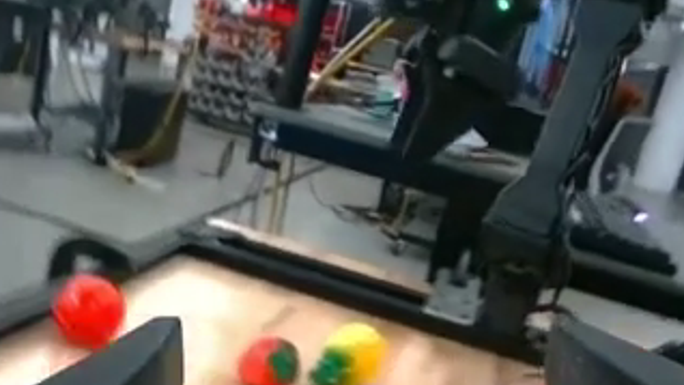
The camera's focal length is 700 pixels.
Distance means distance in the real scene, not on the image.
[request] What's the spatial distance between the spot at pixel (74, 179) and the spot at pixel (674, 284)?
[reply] 10.1 feet
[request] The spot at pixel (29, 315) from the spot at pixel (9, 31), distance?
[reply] 13.9 feet
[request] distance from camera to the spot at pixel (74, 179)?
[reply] 11.2 feet
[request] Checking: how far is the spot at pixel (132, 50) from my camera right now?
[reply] 13.9 feet
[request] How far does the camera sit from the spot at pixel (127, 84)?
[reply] 12.7 feet
